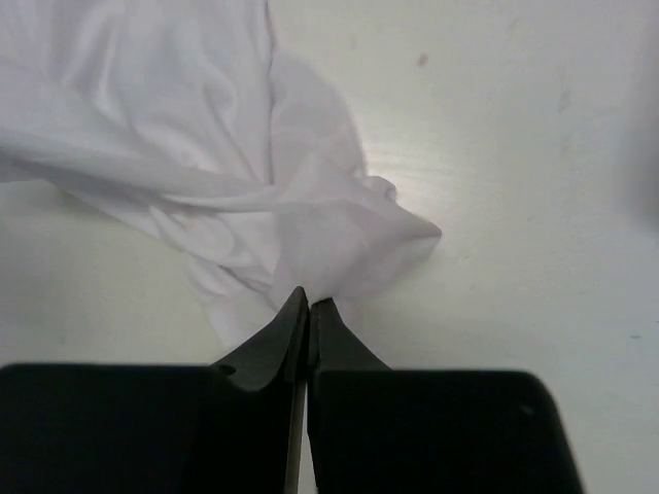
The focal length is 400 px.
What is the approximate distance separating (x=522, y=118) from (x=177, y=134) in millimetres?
267

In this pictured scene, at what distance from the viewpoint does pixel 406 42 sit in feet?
1.028

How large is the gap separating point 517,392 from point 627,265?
34.4cm

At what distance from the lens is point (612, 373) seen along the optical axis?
30.6cm

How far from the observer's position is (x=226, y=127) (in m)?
0.314

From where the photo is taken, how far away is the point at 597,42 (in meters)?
0.302

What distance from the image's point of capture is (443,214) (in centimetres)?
31.4

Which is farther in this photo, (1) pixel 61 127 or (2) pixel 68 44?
(2) pixel 68 44

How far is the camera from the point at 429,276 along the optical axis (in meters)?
0.316

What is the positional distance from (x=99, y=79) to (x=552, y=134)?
0.362 m

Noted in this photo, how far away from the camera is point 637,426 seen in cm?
30.6

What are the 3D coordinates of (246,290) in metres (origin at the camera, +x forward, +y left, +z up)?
(0.314, 0.065, -0.029)

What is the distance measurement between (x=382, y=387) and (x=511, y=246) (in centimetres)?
30.9

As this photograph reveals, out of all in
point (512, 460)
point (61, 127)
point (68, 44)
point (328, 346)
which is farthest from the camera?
point (68, 44)

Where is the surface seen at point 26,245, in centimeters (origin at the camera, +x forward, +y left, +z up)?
(34.2, 26.1, 0.7)

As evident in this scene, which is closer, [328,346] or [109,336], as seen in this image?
[328,346]

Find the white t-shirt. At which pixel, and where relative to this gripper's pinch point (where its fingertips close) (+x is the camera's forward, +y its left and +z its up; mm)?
(186, 154), offset (160, 104, 92)

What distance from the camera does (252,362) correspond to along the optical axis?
80 mm
